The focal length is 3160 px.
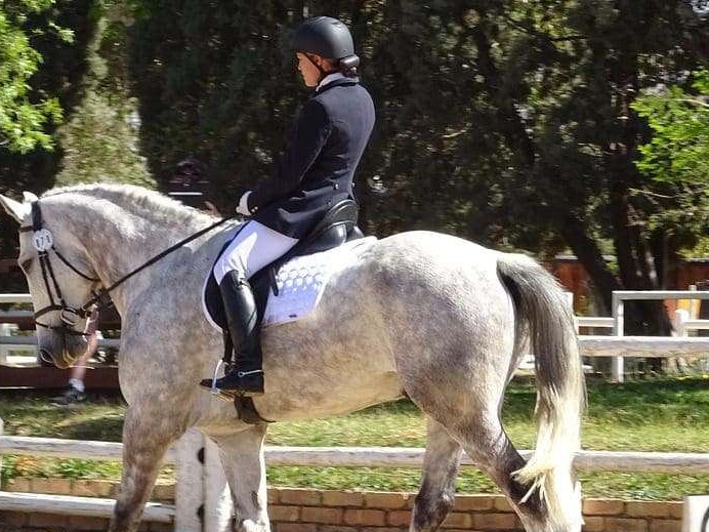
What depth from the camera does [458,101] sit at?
45256 millimetres

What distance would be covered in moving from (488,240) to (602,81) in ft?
10.1

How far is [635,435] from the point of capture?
814 inches

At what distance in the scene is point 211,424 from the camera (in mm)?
13624

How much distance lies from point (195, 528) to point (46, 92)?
121 ft

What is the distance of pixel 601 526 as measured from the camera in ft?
58.8

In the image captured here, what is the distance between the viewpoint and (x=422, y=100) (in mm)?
45089

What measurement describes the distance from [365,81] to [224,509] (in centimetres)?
2832

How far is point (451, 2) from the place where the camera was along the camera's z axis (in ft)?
145

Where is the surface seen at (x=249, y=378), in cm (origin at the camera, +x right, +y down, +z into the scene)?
(-43, 46, 1283)

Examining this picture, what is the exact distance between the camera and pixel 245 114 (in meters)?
47.2

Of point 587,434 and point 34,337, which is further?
point 34,337

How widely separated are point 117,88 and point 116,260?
44.9 m

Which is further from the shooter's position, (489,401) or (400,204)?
(400,204)

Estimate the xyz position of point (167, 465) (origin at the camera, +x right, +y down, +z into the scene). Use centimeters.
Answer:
(-118, 126, 1994)

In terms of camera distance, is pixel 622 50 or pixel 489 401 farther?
pixel 622 50

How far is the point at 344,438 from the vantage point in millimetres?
20854

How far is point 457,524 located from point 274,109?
1171 inches

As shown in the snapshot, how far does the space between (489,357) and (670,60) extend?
3258 centimetres

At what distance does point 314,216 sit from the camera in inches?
512

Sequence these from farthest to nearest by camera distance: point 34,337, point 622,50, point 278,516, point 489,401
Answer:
point 622,50 → point 34,337 → point 278,516 → point 489,401

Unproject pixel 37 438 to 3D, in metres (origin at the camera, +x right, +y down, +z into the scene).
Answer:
(-2.03, 1.10, 20.20)

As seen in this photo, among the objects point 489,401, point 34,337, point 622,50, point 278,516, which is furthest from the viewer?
point 622,50
